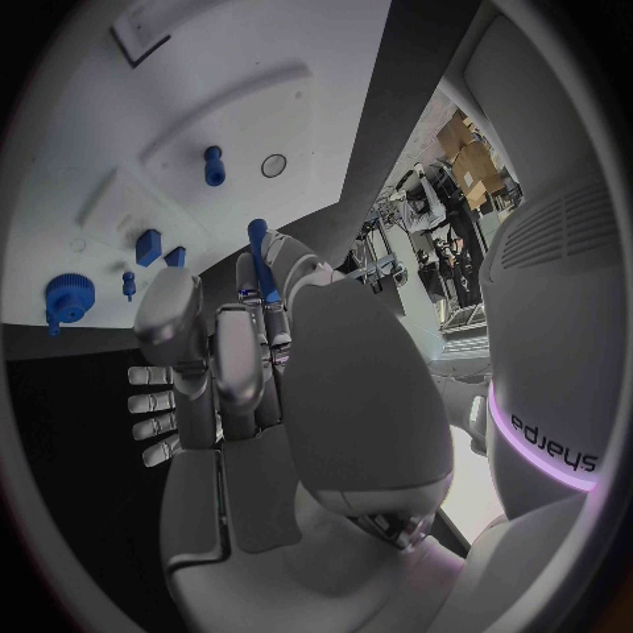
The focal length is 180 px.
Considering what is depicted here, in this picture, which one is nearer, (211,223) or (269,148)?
(269,148)

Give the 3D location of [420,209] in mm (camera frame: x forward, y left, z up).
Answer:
(2362, -1752, 1391)

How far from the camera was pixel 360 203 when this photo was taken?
0.904 feet

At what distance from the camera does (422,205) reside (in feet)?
7.67

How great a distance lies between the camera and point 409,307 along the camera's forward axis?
9.852ft

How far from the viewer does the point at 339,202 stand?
247mm

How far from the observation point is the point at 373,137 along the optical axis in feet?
0.48

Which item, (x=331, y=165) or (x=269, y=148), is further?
(x=331, y=165)

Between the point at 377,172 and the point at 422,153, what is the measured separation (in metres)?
2.31

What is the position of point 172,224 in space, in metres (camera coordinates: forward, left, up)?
(0.118, 0.122, 0.064)

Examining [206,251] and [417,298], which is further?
[417,298]

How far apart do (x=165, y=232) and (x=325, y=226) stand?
9.69 inches

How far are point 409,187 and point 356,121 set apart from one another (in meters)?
2.92

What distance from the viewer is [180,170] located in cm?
8.3

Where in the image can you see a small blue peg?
[260,264]

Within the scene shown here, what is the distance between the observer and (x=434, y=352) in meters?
3.02

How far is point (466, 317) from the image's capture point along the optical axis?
8.085 ft

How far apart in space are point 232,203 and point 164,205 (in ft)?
0.20
